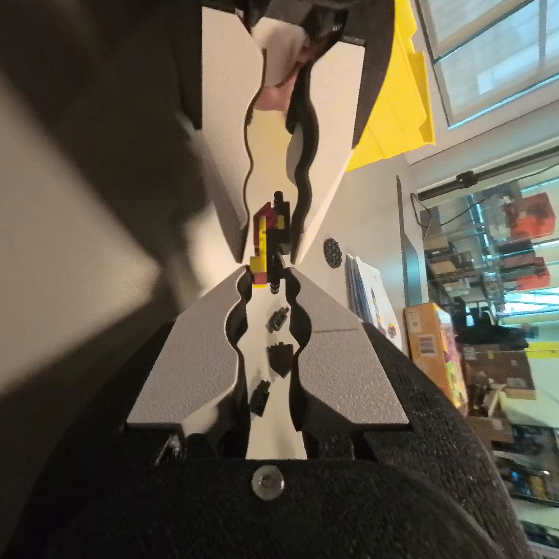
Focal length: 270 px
How far is the assembly at (270, 239) to the yellow bin at (398, 92) in inches? Just the number.
9.3
What depth does the camera see the spot at (264, 194) at in inches? Just the number.
8.8
From this vantage point, how far off is the assembly at (270, 239) in inches? Just the number.
5.5
The spot at (503, 437) and the yellow bin at (398, 92): which one is nearer to the camera?
yellow bin at (398, 92)
How much distance lies between the spot at (197, 412) and the spot at (110, 255), point to point in inches? Just the number.
3.7
Camera distance of the spot at (110, 255) in inches? Just the number.
4.8
3.7 in — is the spot at (197, 412) closer than that to the camera? Write 1 for yes and 0 for no.
1
